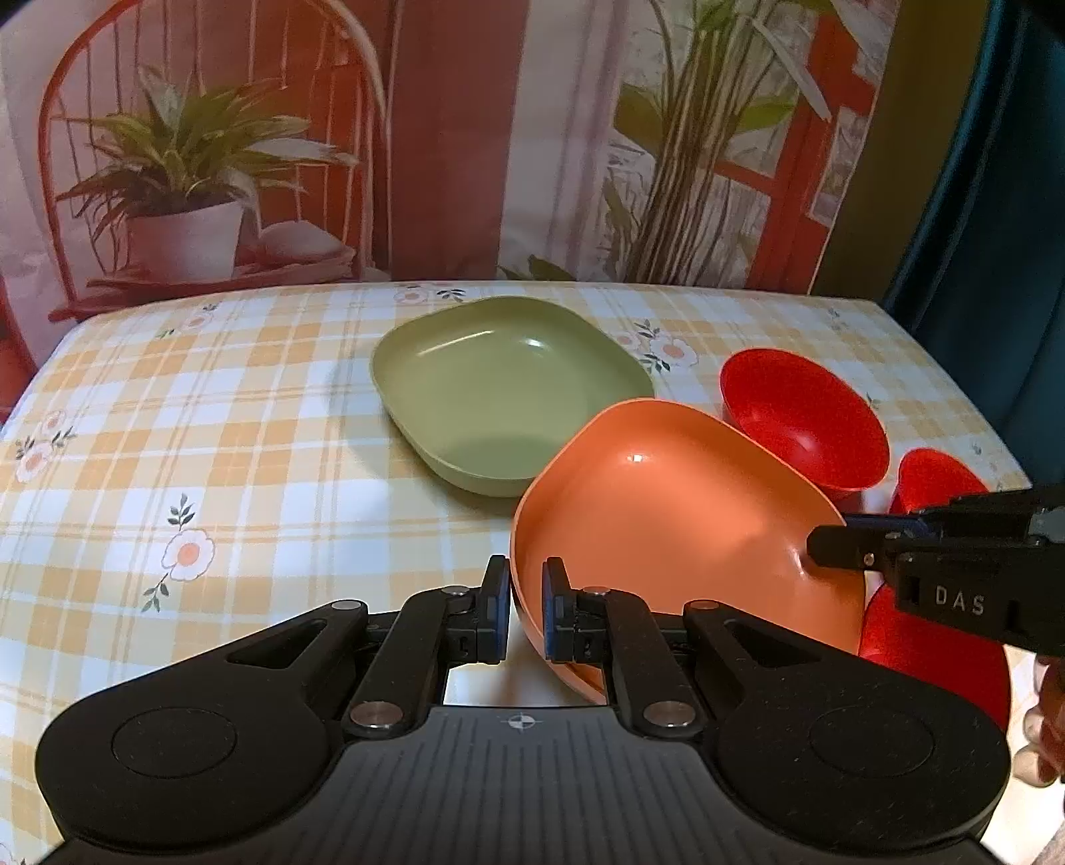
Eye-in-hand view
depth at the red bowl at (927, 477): 25.1 cm
